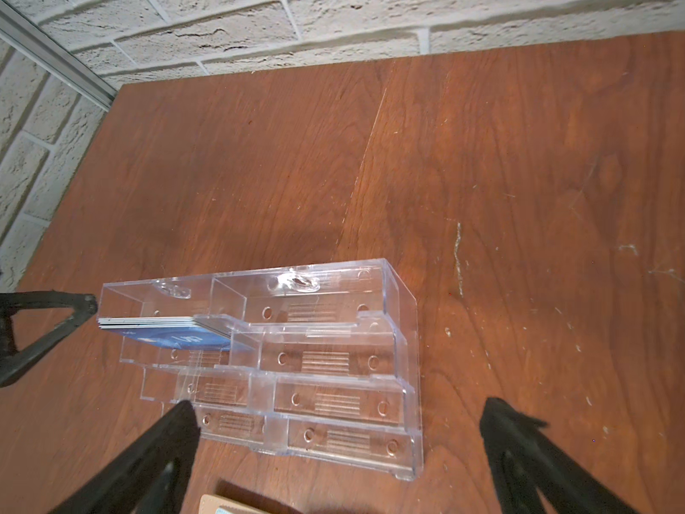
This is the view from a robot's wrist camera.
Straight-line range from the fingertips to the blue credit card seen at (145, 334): 171 millimeters.
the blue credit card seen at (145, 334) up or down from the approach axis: Down.
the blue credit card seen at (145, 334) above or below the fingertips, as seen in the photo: Above.
